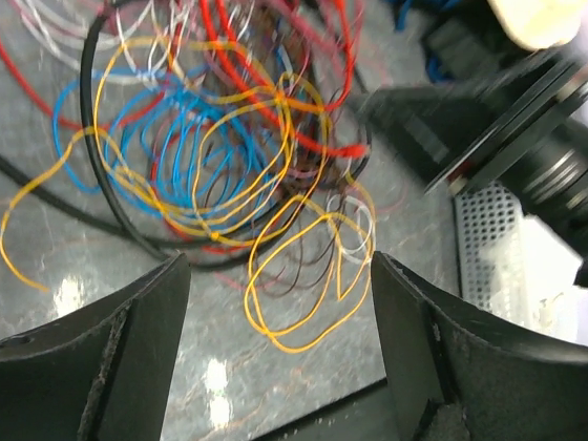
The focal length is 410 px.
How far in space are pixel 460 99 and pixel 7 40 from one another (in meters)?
0.26

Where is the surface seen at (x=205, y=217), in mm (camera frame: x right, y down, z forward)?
(-67, -2, 308)

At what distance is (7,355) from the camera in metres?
0.06

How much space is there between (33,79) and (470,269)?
57.8 cm

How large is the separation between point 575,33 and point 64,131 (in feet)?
2.60

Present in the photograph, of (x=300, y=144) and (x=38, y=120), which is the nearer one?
(x=38, y=120)

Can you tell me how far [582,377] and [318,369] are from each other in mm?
362

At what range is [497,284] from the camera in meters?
0.58

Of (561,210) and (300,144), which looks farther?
(300,144)

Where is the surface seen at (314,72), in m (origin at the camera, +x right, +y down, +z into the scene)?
(0.020, -0.147, 0.407)

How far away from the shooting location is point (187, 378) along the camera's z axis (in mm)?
289

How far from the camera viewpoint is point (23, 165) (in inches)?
8.92

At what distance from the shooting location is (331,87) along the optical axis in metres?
0.44

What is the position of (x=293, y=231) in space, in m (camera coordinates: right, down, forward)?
(-0.001, 0.010, 0.375)

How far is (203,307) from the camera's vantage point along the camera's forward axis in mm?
303

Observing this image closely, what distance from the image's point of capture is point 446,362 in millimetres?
83

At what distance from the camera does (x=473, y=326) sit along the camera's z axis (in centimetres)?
8.4

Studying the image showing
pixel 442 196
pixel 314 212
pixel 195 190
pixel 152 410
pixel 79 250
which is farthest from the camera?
pixel 442 196

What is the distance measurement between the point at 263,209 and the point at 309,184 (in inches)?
2.18

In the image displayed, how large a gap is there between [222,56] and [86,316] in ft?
0.89

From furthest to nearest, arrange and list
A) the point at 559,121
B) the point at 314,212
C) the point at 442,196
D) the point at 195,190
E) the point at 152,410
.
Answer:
the point at 442,196, the point at 314,212, the point at 195,190, the point at 559,121, the point at 152,410

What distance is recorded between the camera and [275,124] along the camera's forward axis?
1.120ft

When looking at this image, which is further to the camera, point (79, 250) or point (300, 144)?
point (300, 144)
